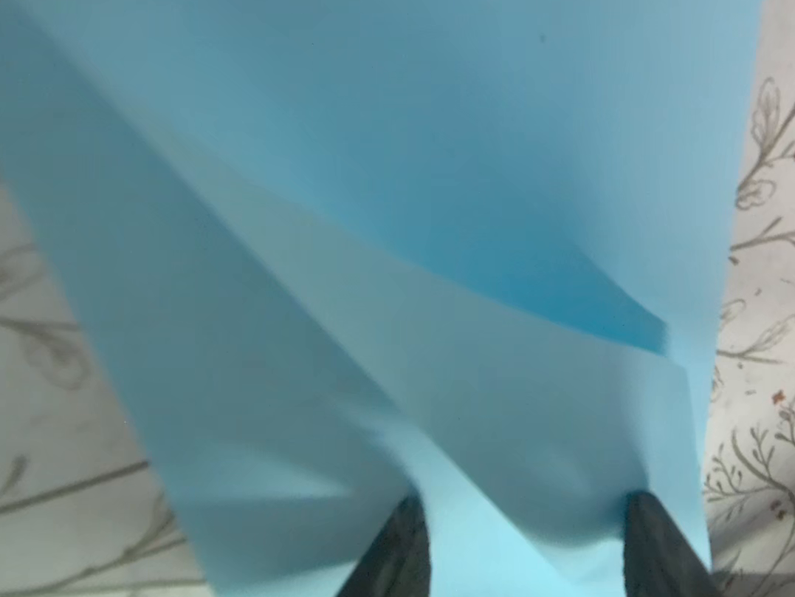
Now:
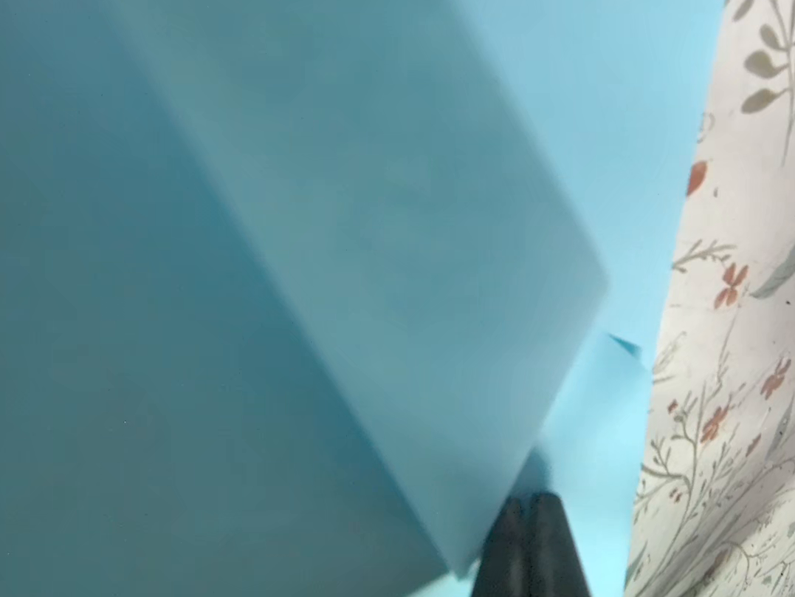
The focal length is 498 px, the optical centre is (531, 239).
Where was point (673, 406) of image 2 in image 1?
[779, 398]
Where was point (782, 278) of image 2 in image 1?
out of view
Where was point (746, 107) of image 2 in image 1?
out of view
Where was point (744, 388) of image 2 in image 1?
out of view
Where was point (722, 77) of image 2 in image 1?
out of view
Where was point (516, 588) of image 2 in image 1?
on the gripper
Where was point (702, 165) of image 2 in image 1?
out of view
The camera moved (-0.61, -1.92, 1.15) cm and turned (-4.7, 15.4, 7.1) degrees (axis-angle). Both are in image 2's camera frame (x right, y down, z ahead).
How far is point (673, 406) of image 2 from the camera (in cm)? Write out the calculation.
Same point in image 1: (779, 398)
Lens distortion: small, but non-square pixels can throw off triangulation
Depth ≈ 12.7 cm
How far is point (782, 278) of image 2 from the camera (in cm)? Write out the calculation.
Same point in image 1: out of view, so can't triangulate
Depth ≈ 14.0 cm
